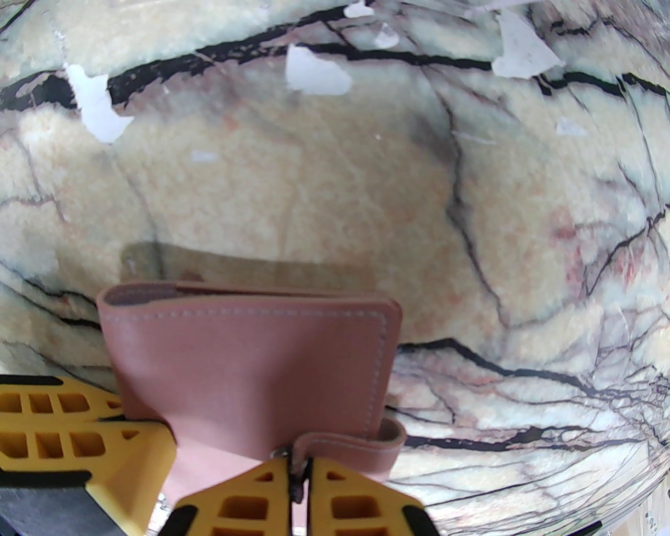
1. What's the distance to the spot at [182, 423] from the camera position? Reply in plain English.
9.0 cm, roughly.
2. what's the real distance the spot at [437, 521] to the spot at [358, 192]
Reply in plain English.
My estimate is 16.4 cm.
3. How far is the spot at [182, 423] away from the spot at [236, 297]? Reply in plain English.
4.4 cm
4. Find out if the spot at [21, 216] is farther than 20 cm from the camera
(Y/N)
N
